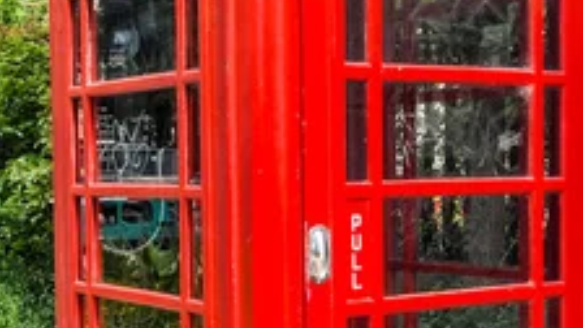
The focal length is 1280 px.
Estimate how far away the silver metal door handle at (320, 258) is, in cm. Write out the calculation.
Edge pixels: (318, 224), (318, 285)
Physical size ≈ 12.4 cm
Apparent size = 285 − 224 = 61 px
Depth = focal length × physical size / apparent size = 1280 × 12.4 / 61 = 260.2 cm
